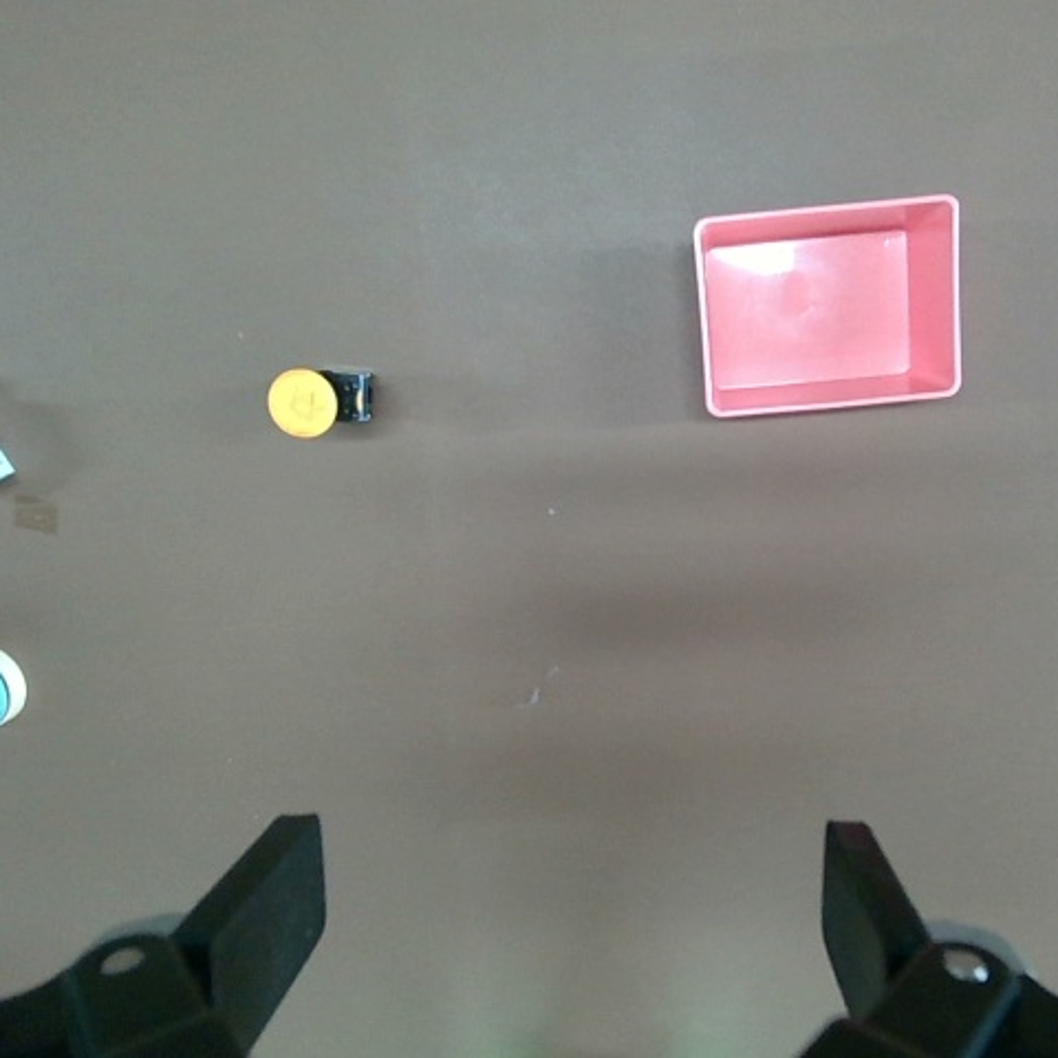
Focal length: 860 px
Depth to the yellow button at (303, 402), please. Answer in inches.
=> About 19 inches
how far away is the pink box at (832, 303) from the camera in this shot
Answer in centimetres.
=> About 53 centimetres
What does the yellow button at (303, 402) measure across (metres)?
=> About 0.04 metres
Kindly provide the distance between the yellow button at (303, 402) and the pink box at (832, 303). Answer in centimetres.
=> About 32 centimetres
